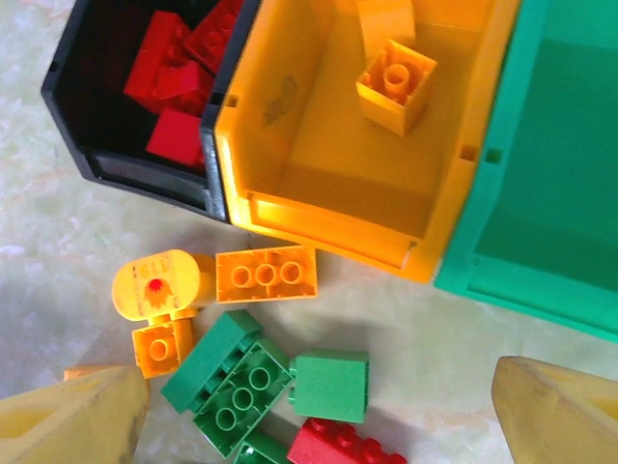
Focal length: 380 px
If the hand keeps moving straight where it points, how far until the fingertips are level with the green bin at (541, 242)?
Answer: 12.4 cm
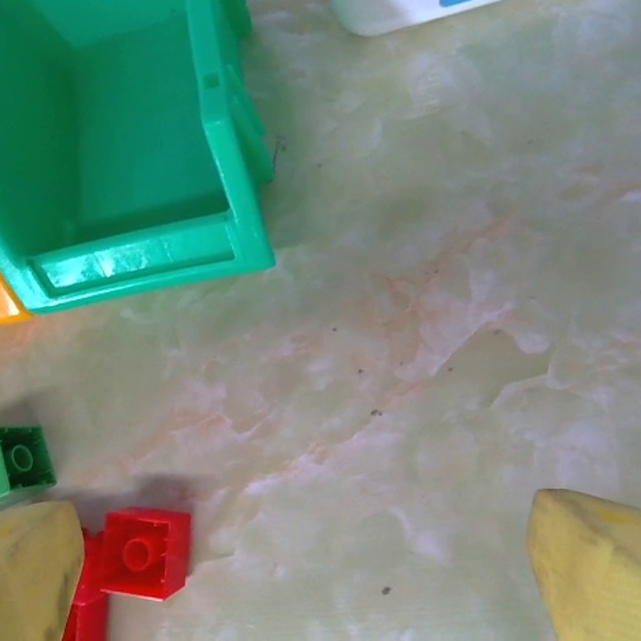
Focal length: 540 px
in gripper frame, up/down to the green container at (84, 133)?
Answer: Up: 3.8 cm
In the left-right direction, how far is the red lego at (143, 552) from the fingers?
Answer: Left: 6.6 cm
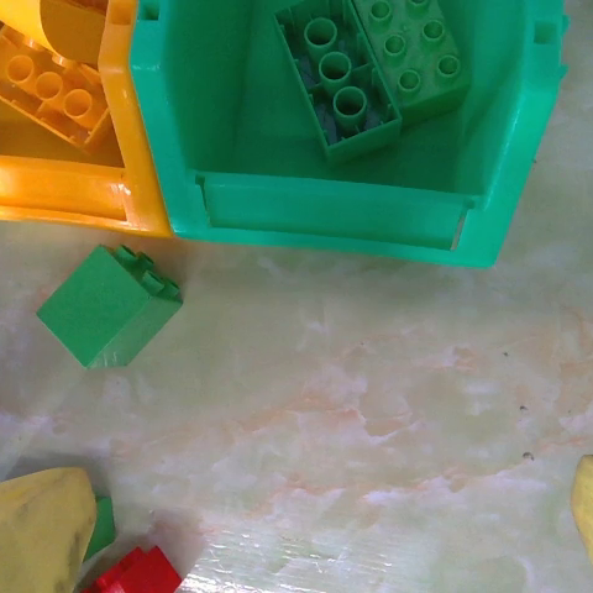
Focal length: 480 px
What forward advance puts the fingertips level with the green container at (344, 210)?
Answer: 9.5 cm
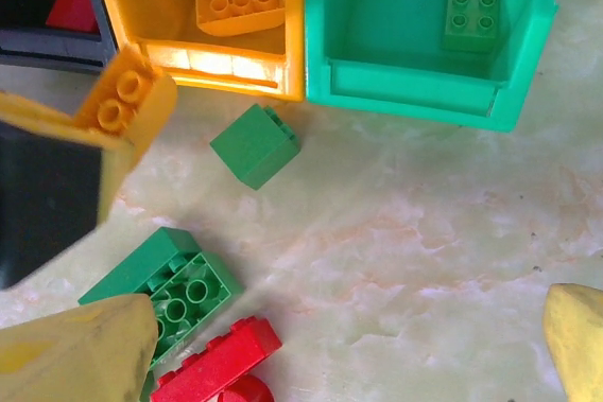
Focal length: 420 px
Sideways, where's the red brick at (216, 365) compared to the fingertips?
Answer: Left: 6.7 cm
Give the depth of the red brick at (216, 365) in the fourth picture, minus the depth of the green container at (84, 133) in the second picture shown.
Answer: -8.6 cm
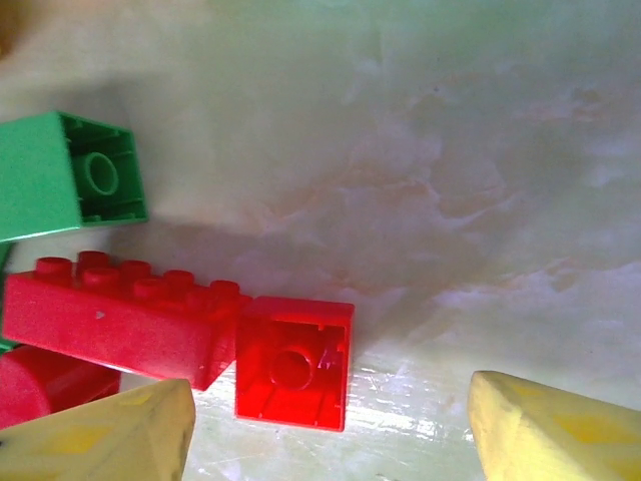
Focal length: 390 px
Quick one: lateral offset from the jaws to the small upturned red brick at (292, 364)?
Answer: Left: 1.0 cm
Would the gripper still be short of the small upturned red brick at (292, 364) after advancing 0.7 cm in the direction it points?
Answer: Yes
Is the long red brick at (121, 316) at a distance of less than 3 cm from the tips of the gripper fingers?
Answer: No
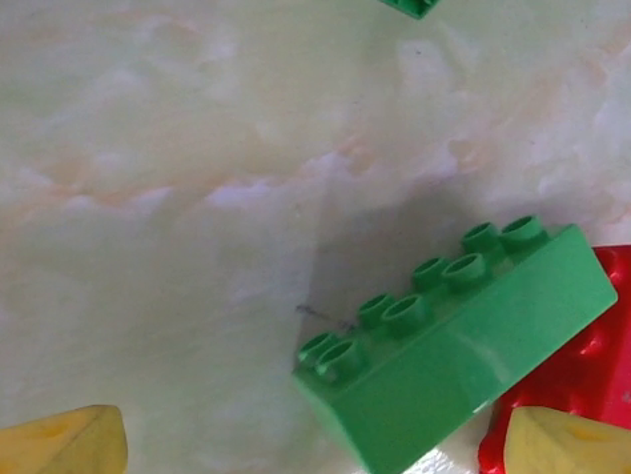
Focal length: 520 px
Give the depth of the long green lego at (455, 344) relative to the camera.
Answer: 9.9 cm
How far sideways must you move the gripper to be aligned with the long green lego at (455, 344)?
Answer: Right: 2.7 cm
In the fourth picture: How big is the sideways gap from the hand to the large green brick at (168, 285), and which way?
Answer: Left: 10.2 cm
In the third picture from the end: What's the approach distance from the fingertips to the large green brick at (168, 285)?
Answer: 11.4 cm
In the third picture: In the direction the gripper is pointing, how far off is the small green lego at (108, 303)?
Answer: 9.8 cm
